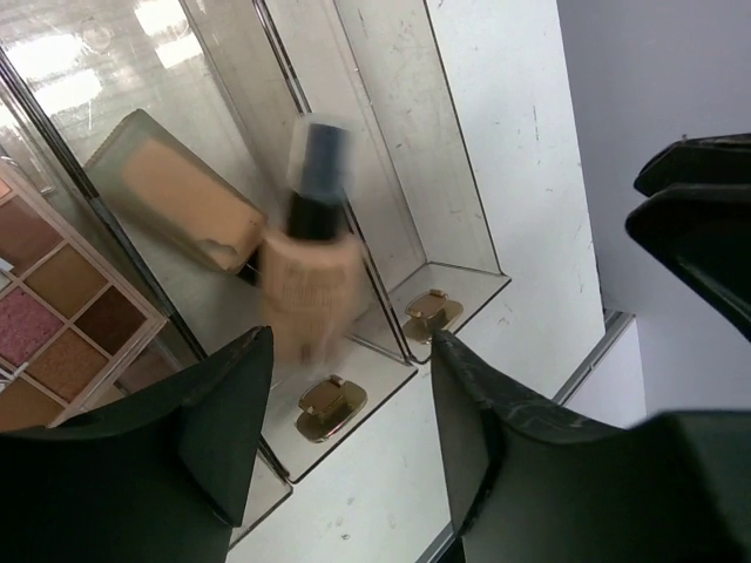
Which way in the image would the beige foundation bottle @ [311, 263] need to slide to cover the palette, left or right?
left

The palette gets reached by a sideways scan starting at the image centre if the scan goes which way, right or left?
left

